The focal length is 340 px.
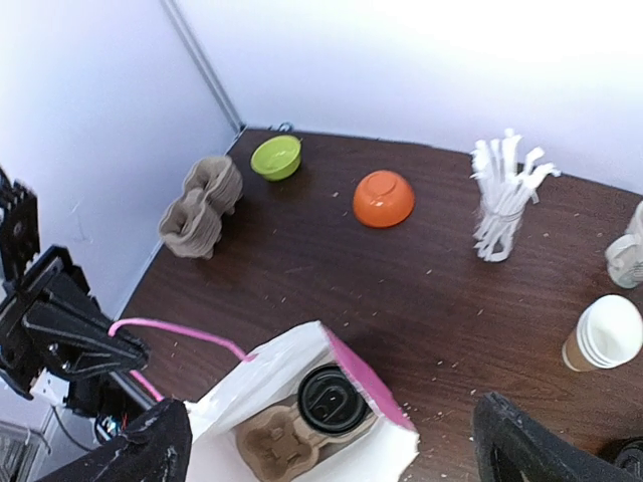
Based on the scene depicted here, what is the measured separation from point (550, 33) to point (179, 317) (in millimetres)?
831

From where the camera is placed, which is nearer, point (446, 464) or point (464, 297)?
point (446, 464)

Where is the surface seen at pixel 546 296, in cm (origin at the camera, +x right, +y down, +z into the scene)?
(34.9, 9.3, 46.0)

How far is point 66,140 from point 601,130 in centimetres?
102.3

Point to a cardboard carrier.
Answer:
[266,442]

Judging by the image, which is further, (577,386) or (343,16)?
(343,16)

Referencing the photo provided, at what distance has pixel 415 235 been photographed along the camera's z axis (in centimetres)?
58.8

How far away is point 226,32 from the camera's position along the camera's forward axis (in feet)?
2.200

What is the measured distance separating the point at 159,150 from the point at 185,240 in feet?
1.014

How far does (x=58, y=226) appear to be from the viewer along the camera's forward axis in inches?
22.02

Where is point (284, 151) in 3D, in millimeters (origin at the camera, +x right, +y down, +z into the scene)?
(-95, -200, 763)

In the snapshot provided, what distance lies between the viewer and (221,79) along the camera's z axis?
32.39 inches

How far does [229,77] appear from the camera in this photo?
2.631 ft

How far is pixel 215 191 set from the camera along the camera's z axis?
64.5 centimetres

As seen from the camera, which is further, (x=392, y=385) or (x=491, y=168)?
(x=392, y=385)

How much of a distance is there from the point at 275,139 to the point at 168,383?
0.572 m

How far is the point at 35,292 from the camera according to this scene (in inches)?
6.22

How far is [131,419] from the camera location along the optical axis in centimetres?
51.9
